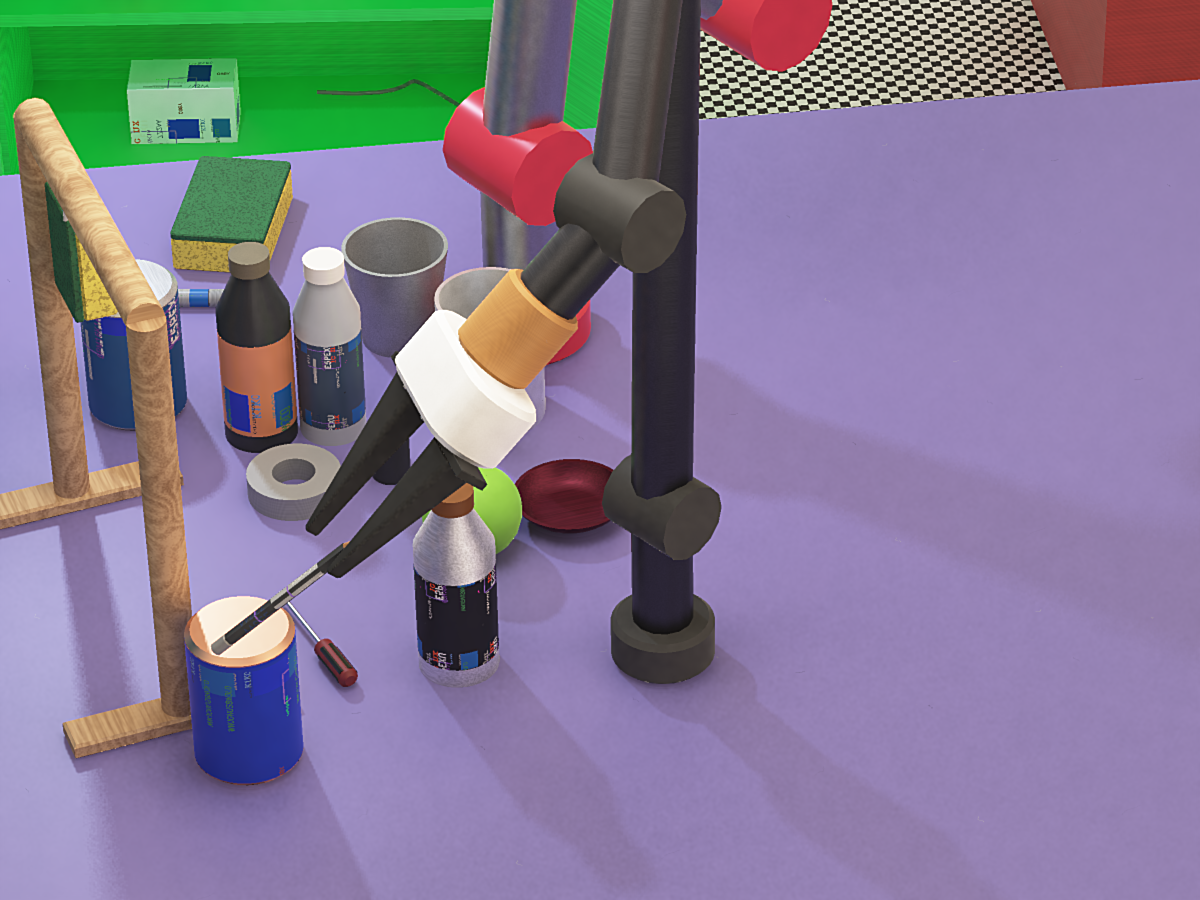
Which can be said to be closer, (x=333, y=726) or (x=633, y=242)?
(x=633, y=242)

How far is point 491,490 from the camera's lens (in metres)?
3.203

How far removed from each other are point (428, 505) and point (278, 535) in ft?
1.640

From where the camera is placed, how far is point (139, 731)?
3.074 m

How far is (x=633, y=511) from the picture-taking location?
305.3 centimetres

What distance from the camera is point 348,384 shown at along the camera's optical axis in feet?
10.911

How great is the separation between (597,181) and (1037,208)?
3.027 feet

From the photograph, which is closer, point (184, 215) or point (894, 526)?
point (894, 526)

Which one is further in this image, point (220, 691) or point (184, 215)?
point (184, 215)

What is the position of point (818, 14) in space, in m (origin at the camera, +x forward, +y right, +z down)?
(3.293, 0.159, -0.318)

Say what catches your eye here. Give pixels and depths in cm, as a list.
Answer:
- bottle (456, 594): 307.5 cm

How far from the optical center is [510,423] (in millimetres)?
2758

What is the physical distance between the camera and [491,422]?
2753 mm

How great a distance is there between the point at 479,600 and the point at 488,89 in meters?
0.444

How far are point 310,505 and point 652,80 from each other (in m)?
0.638

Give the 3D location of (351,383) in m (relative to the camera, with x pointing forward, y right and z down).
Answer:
(3.327, -0.183, -0.049)

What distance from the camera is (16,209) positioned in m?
3.619

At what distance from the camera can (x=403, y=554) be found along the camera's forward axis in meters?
3.246
